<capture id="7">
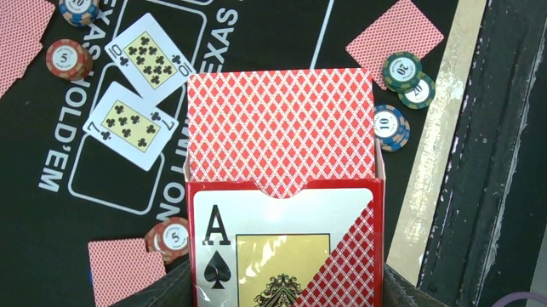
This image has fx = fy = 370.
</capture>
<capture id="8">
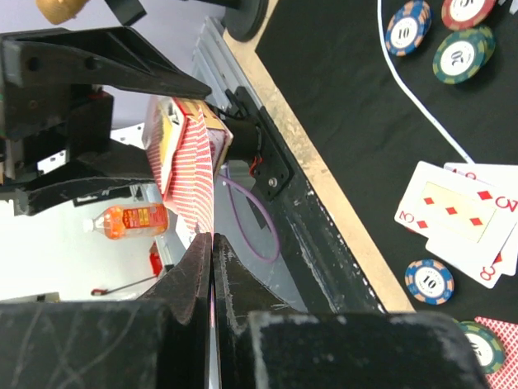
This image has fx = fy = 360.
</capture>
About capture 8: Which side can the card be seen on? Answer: right
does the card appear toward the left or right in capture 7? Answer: left
